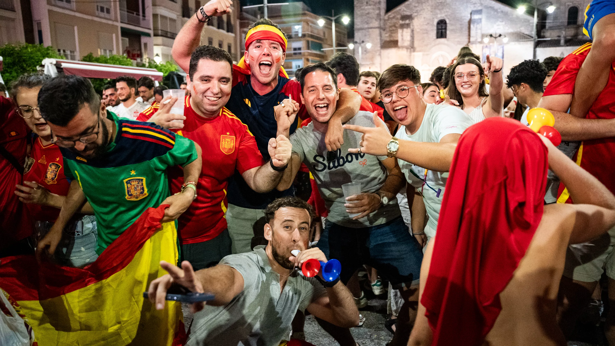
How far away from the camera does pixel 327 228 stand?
12.1 ft

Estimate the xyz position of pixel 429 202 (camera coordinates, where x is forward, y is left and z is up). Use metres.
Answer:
(3.17, -0.94, -0.23)

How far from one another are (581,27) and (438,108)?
49360 mm

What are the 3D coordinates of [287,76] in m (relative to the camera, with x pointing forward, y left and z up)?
(4.26, 0.20, 1.00)

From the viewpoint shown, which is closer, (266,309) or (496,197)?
(496,197)

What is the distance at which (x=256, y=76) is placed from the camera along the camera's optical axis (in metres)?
3.71

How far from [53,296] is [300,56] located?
5937 cm

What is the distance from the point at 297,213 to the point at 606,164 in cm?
214

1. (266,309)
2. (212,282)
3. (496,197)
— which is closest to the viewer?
(496,197)

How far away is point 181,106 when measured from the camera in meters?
3.02

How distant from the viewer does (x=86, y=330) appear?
8.97 ft

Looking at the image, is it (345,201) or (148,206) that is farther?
(345,201)

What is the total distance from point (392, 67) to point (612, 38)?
145 cm

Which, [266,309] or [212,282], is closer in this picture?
[212,282]

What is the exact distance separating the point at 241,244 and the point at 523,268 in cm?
252

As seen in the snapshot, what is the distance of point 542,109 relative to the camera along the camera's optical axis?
6.29 feet

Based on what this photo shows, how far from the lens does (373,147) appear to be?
263 centimetres

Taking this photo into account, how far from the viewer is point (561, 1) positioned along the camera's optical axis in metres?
44.5

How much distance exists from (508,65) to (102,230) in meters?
47.6

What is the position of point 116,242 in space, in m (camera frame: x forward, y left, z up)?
(2.71, 1.26, -0.46)

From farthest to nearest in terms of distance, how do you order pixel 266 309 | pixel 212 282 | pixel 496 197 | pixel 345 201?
pixel 345 201, pixel 266 309, pixel 212 282, pixel 496 197

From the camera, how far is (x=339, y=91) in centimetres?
387

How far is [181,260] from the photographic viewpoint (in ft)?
10.4
